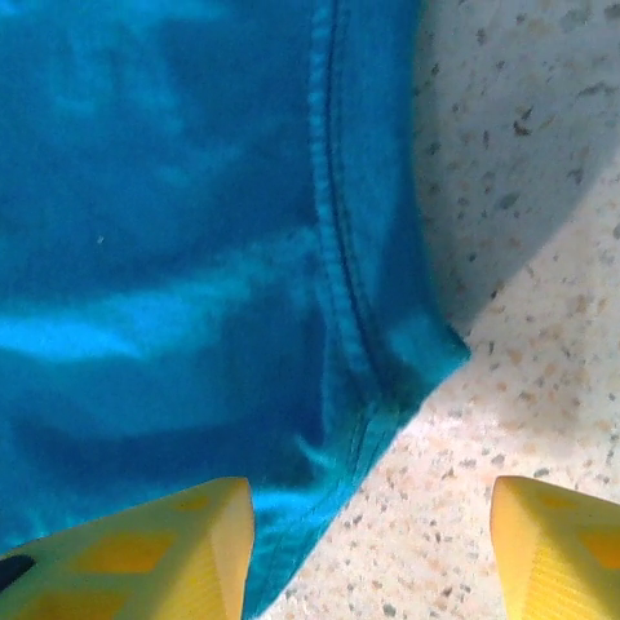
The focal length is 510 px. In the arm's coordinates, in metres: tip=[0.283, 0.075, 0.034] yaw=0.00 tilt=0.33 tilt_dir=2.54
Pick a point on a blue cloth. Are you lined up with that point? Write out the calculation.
Blue cloth: at (190, 291)
Going straight down, the gripper lands at: (386, 467)
Gap right in the image ≈ -0.043 m
Gap up in the image ≈ 0.035 m
Image right, in the arm's axes = (cos(yaw), sin(yaw)) = (cos(0.00), sin(0.00)) = (1.000, 0.000)
Image up, in the arm's axes = (-sin(yaw), cos(yaw)) = (0.000, 1.000)
Move = gap right × image right + gap up × image up = -0.043 × (1.000, 0.000) + 0.035 × (0.000, 1.000) = (-0.043, 0.035) m
Goal = tip + move = (0.283, 0.075) + (-0.043, 0.035) = (0.240, 0.110) m
Distance to move = √((-0.043)² + 0.035²) = 0.055 m
Lined up (within 0.02 m)? 0.055 ≥ 0.02, so no
